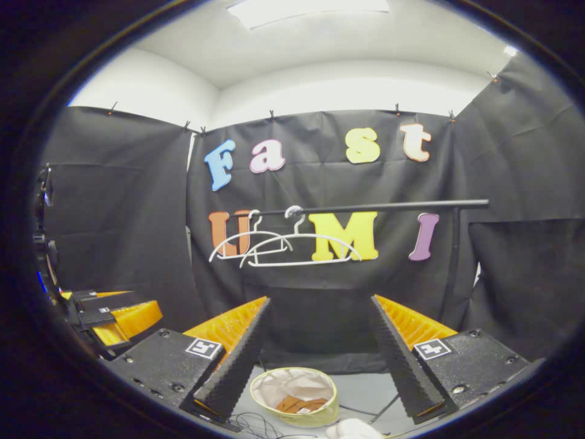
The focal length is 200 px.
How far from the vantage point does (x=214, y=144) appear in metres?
1.07

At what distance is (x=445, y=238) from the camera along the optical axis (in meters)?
0.78

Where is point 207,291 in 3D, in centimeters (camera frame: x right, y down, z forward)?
(-55.0, 50.2, 107.5)

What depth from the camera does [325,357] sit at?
2.973 ft

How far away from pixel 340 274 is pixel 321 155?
0.69 meters

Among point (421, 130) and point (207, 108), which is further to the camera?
point (207, 108)

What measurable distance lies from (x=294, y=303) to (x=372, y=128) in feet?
3.73

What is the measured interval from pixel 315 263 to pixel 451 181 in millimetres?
883

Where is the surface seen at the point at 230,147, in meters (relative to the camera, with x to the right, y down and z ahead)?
(-0.375, -0.471, 1.030)

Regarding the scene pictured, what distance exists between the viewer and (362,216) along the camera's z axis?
87.9 cm

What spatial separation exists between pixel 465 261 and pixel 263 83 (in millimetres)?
2059

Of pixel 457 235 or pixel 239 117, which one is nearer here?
pixel 457 235

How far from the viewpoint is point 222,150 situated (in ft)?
3.41

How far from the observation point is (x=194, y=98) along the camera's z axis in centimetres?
120.8

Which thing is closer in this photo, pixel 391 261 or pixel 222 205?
pixel 391 261

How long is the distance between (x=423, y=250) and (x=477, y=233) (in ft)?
1.06

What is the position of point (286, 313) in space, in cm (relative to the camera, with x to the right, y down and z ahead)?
(-4.7, 57.9, 95.5)

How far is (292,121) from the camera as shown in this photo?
970mm

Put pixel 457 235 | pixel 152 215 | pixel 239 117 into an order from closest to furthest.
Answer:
1. pixel 457 235
2. pixel 152 215
3. pixel 239 117

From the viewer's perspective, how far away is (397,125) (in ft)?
2.77

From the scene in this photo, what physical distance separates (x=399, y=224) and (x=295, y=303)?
712mm

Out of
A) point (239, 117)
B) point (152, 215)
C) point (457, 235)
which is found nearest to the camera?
point (457, 235)

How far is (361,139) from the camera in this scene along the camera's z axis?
89.5cm
